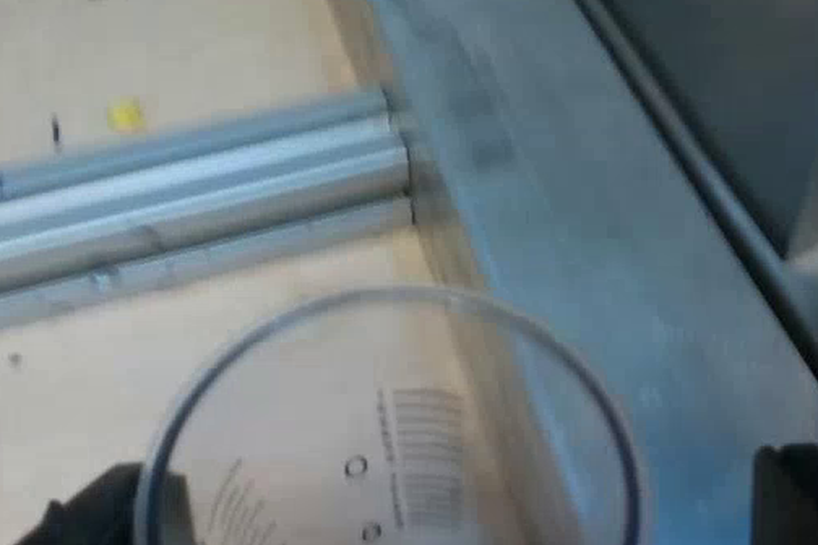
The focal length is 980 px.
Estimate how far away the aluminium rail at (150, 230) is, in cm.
25.2
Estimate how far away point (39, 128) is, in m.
0.302
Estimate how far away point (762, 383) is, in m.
0.181
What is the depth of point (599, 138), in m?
0.220
